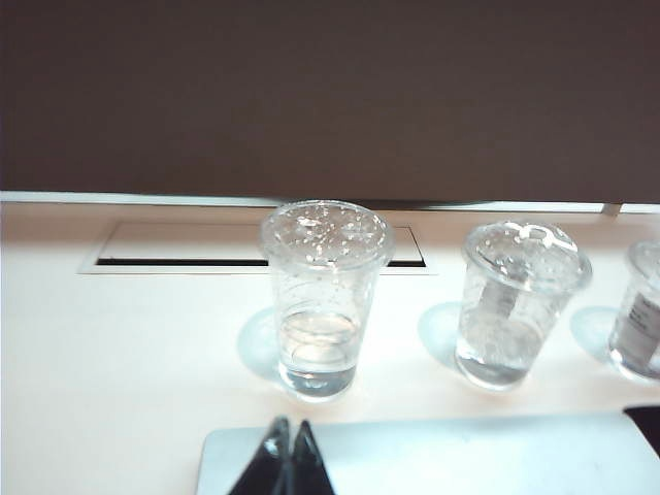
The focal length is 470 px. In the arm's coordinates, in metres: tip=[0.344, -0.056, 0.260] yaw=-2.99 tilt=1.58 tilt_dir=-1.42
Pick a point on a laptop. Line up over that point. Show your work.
Laptop: at (433, 460)
Spot straight below the gripper: below the picture
Offset right in the picture ~ 0.084 m
Offset up in the picture ~ 0.153 m
Picture right, in the arm's axes = (cos(yaw), sin(yaw)) = (cos(-2.99), sin(-2.99)) = (-0.989, -0.151)
Picture up, in the arm's axes = (-sin(yaw), cos(yaw)) = (0.151, -0.989)
Move = offset right * picture right + offset up * picture up = 0.084 * (-0.989, -0.151) + 0.153 * (0.151, -0.989) = (-0.060, -0.164) m
New position = tip + move = (0.344, -0.056) + (-0.060, -0.164) = (0.284, -0.220) m
Distance to move = sqrt((-0.060)**2 + (-0.164)**2) = 0.175 m
Lined up before moving (within 0.02 m)? 0.175 >= 0.02, so no
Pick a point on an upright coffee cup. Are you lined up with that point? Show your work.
Upright coffee cup: at (323, 300)
Spot straight below the gripper: below the picture
Offset right in the picture ~ 0.002 m
Offset up in the picture ~ 0.199 m
Picture right, in the arm's axes = (cos(yaw), sin(yaw)) = (cos(-2.99), sin(-2.99)) = (-0.989, -0.151)
Picture up, in the arm's axes = (-sin(yaw), cos(yaw)) = (0.151, -0.989)
Move = offset right * picture right + offset up * picture up = 0.002 * (-0.989, -0.151) + 0.199 * (0.151, -0.989) = (0.028, -0.197) m
New position = tip + move = (0.344, -0.056) + (0.028, -0.197) = (0.372, -0.253) m
Distance to move = sqrt(0.028**2 + (-0.197)**2) = 0.199 m
Lined up (within 0.02 m)? 0.199 >= 0.02, so no
